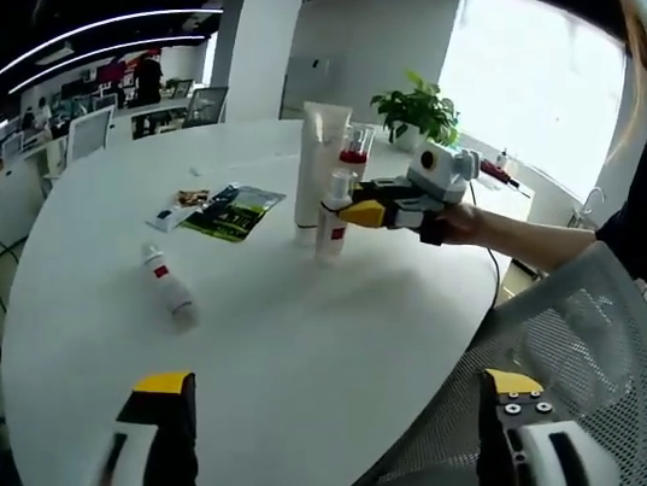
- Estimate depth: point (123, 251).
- around 278 millimeters
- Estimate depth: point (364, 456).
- around 142 millimeters
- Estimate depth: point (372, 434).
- around 158 millimeters
